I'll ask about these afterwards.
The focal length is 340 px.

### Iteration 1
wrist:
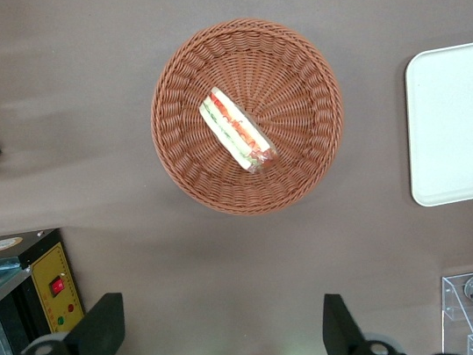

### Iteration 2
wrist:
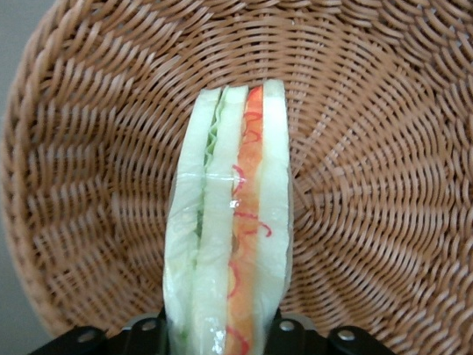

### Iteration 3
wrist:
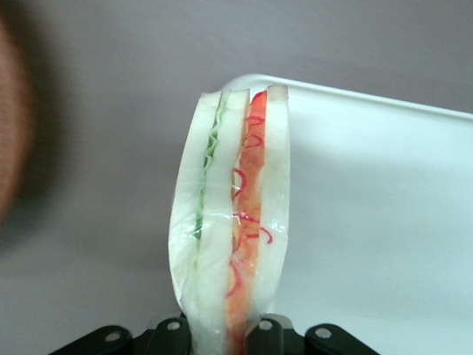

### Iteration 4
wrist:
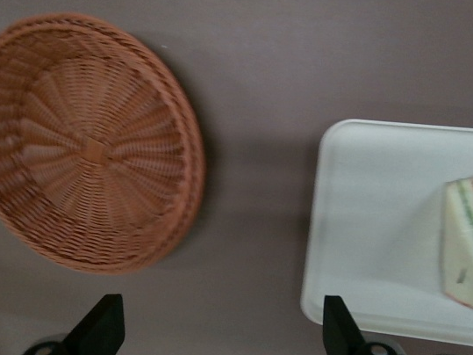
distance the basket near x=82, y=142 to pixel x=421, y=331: 488 millimetres
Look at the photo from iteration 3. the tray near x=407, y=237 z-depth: 272 millimetres
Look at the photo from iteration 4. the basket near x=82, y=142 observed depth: 427 millimetres
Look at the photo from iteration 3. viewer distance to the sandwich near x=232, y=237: 124 millimetres
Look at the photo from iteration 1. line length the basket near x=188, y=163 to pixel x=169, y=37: 200 millimetres
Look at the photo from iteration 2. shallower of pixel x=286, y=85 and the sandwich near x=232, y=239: The sandwich near x=232, y=239
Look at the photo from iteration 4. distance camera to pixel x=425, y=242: 389 millimetres
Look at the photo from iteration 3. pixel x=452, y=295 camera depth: 279 millimetres
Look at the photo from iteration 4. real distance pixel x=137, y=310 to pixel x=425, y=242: 402 millimetres
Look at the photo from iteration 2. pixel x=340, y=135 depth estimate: 202 millimetres
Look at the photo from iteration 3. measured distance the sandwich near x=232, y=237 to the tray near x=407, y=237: 207 millimetres
